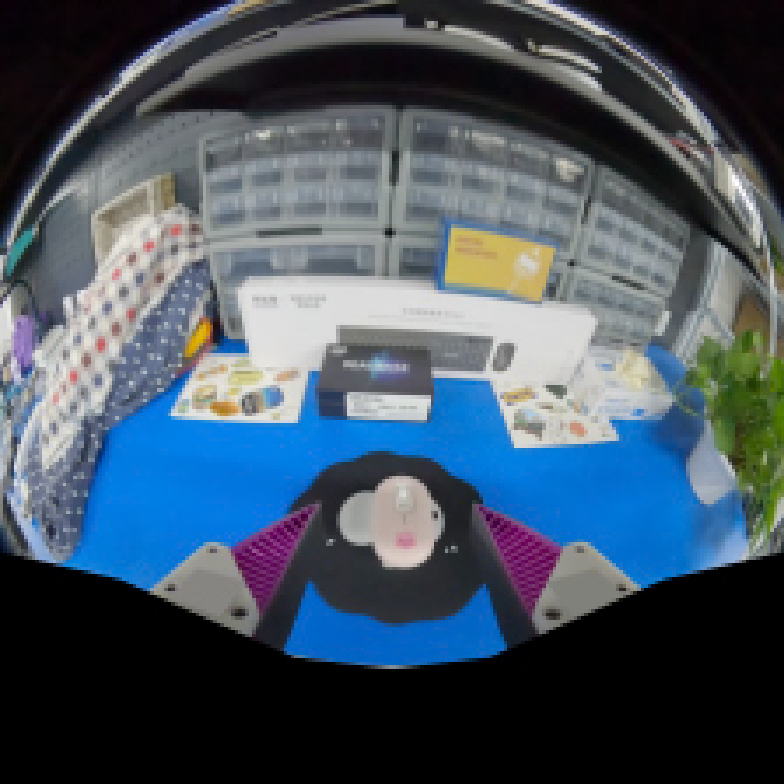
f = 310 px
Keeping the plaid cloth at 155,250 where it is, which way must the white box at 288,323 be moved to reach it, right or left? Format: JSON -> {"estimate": "left"}
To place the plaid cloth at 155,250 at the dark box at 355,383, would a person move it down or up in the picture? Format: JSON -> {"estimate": "down"}
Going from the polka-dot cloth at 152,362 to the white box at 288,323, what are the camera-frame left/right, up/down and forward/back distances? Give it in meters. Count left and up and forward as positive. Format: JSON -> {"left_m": -0.225, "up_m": 0.051, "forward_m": 0.048}
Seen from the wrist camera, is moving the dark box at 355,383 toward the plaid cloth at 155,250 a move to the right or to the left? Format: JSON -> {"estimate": "left"}
